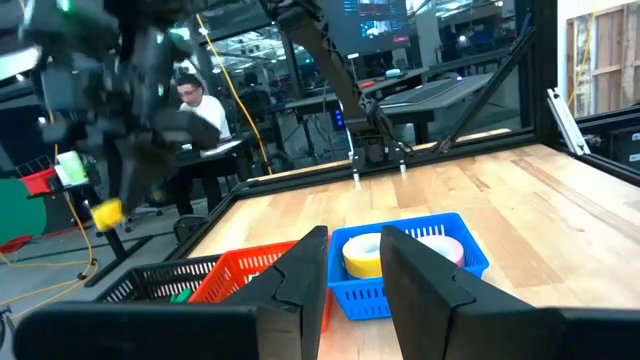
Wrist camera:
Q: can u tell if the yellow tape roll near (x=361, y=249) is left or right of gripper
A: right
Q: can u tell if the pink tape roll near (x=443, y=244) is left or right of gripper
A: right
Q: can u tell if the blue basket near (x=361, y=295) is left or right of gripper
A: right
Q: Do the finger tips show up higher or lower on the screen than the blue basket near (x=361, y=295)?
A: higher
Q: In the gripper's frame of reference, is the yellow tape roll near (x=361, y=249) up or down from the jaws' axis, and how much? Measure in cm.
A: 14.2 cm down
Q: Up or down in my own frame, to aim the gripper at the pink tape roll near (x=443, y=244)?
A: down
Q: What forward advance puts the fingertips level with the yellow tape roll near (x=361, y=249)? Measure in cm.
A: 22.5 cm
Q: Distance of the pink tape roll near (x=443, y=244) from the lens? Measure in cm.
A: 34.0 cm
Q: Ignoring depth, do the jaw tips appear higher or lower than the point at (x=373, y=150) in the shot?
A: lower
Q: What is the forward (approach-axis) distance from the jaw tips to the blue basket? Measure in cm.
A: 16.1 cm
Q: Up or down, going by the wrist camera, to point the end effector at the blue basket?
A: down
